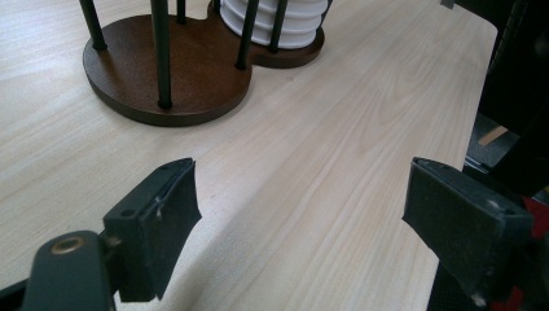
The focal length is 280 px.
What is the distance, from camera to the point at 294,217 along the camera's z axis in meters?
0.159

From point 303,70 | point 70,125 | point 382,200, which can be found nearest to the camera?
point 70,125

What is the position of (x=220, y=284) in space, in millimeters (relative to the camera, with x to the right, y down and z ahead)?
(-25, 59, 129)

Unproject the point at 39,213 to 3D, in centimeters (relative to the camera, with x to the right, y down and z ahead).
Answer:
(-10.7, 2.6, 12.7)

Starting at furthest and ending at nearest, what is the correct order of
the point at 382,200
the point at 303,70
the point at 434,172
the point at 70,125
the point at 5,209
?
the point at 303,70 > the point at 382,200 > the point at 70,125 > the point at 5,209 > the point at 434,172

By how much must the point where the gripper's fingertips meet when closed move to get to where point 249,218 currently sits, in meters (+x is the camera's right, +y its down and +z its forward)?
(-0.023, 0.026, 0.038)

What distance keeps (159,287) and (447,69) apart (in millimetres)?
353

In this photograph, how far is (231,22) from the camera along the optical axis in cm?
22.3

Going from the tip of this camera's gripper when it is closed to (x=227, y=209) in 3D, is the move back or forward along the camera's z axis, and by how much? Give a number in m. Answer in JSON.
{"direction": "forward", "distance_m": 0.038}

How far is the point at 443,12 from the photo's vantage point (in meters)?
0.410

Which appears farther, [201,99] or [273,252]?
[201,99]

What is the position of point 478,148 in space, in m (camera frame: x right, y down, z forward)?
(0.943, -0.034, 1.292)

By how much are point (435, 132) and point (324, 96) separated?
0.102 m

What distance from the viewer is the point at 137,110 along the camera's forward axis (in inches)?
6.33

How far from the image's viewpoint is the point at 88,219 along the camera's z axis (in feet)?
0.429

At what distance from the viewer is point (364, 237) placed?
0.534 feet

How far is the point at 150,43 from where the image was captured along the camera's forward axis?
195 mm

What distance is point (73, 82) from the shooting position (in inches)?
6.81

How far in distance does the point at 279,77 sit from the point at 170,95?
3.78 inches

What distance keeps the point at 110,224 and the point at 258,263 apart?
92 mm

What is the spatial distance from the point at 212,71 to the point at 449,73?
0.867 ft

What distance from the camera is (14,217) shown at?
0.406 ft

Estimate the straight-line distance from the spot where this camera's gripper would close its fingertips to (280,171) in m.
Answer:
0.061

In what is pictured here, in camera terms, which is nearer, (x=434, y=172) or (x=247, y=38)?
(x=434, y=172)

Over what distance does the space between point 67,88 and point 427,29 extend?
1.298 ft

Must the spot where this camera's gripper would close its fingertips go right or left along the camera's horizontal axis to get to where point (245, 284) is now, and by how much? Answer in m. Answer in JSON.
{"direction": "left", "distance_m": 0.023}

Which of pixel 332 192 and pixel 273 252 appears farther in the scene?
pixel 332 192
